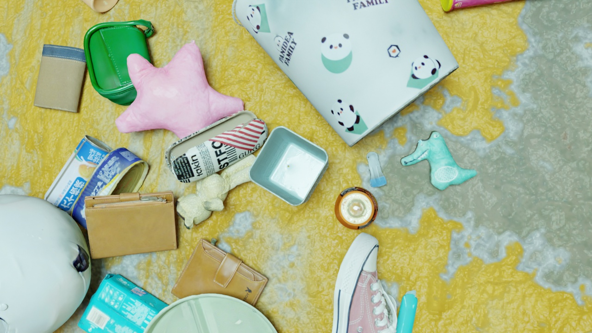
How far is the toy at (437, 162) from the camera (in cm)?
65.4
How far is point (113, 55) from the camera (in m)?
0.692
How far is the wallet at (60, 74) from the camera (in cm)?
75.6
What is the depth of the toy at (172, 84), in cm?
68.5
